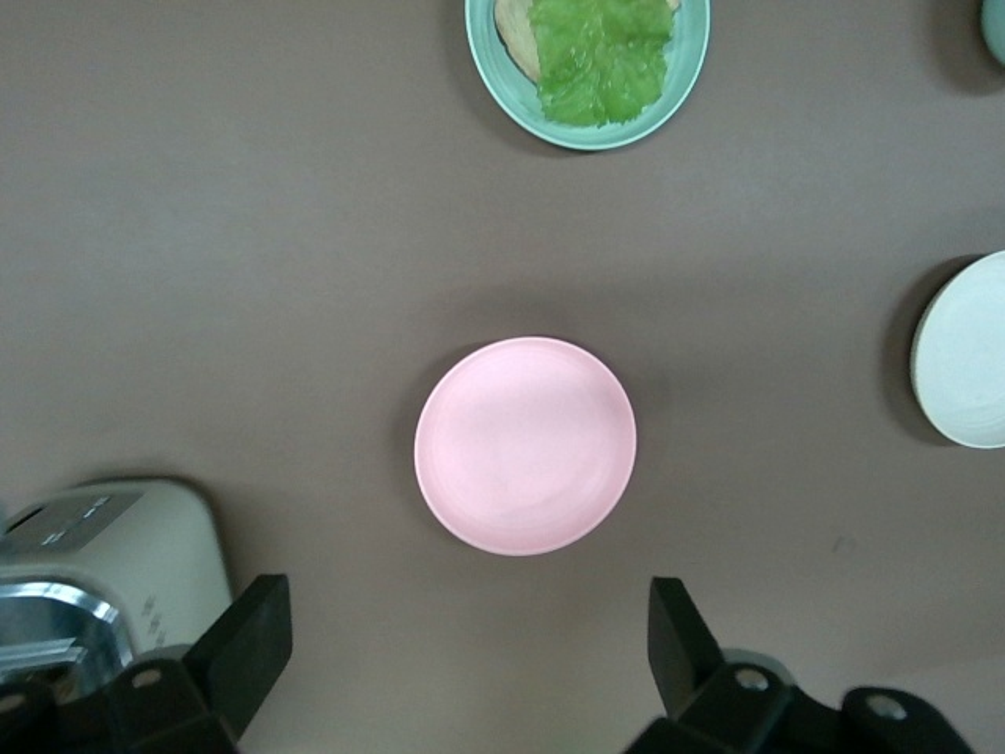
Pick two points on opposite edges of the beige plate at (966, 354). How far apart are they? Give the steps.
Actual span ≈ 16.7 cm
Opposite edges: (957, 274), (957, 443)
Apparent span = 443 - 274 = 169 px
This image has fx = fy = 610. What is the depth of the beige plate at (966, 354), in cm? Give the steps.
Distance = focal length · actual span / apparent span = 610 · 16.7 / 169 = 60.3 cm
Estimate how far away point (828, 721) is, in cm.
10.1
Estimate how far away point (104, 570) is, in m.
0.376
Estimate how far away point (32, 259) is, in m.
0.469
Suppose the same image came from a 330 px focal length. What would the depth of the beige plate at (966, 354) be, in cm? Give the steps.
Distance = focal length · actual span / apparent span = 330 · 16.7 / 169 = 32.6 cm
